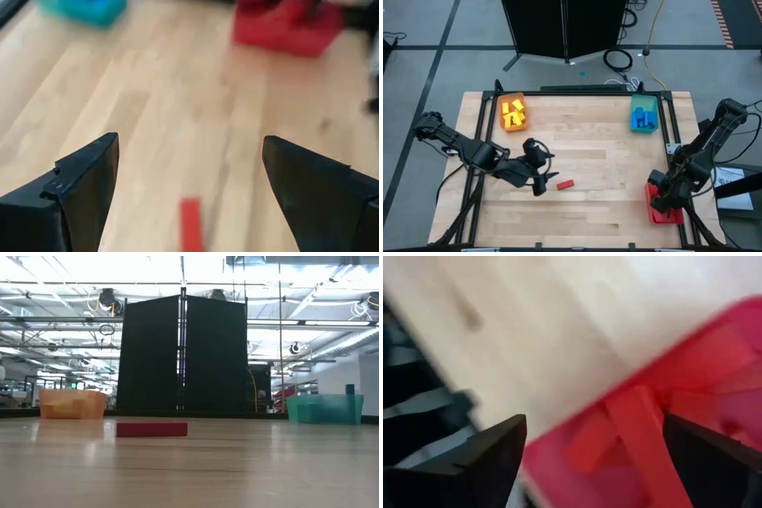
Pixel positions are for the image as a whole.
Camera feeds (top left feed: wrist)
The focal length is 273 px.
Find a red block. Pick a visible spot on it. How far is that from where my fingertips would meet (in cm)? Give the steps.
Where the fingertips would meet: at (194, 151), depth ~ 11.0 cm
Red block: at (190, 224), depth ~ 35.2 cm
Forward = object depth - fingertip depth = 35.2 - 11.0 = 24.2 cm
Right of the fingertips ~ 1.8 cm
Down from the fingertips ~ 13.8 cm
Straight-line distance = sqrt(forward**2 + right**2 + down**2) = sqrt(24.2**2 + 1.8**2 + 13.8**2) = 27.9 cm
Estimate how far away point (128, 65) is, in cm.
51.1
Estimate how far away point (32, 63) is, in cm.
51.1
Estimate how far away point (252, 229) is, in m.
0.351
